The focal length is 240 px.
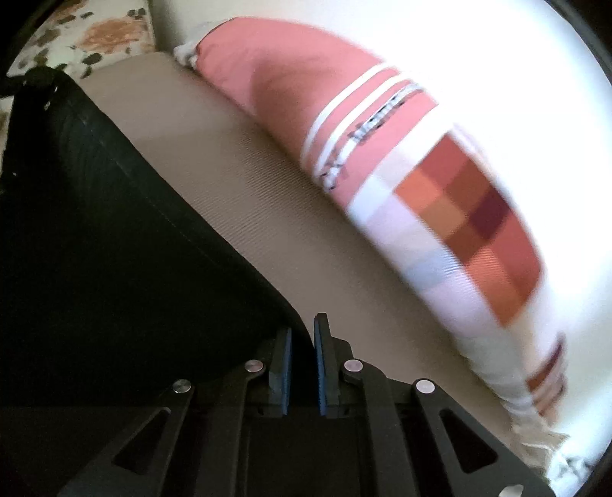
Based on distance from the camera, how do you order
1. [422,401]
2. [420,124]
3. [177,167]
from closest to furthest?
[422,401], [420,124], [177,167]

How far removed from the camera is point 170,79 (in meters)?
0.287

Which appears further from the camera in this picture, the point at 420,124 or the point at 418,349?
the point at 418,349

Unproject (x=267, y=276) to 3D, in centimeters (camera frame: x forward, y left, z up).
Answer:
(21.7, 3.5, -1.6)

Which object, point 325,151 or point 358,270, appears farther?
point 358,270

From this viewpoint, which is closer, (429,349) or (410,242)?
(410,242)

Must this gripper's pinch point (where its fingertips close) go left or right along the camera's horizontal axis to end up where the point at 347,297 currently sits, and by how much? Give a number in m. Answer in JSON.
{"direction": "right", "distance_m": 0.042}

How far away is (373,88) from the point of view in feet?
0.571

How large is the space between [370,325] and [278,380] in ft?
0.606

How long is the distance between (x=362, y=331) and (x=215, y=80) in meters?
0.384

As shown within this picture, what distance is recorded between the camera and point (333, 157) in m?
0.198

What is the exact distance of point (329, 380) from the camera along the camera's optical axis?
72 mm

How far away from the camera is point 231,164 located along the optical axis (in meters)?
0.254

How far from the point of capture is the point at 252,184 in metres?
0.253

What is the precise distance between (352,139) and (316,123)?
1.55 inches

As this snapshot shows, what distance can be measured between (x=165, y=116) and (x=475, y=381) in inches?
23.98

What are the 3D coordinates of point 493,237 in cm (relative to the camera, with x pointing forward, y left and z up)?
(15.9, -16.6, 2.0)

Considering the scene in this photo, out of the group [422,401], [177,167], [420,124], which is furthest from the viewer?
[177,167]

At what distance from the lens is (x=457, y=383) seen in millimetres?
247

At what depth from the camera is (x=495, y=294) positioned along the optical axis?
165 millimetres

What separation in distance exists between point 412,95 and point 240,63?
0.215m

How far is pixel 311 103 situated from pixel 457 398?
1.329 ft

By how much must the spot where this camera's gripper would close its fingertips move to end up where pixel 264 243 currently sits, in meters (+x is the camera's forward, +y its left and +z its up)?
(0.100, 0.042, 0.053)

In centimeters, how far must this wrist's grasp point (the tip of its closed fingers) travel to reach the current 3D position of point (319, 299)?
9.9

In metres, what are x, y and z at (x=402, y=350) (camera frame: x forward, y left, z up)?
(0.238, -0.111, -0.102)

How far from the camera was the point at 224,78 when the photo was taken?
0.239 m

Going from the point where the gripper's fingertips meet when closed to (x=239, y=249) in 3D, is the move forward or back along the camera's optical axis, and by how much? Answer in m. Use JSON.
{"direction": "forward", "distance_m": 0.089}
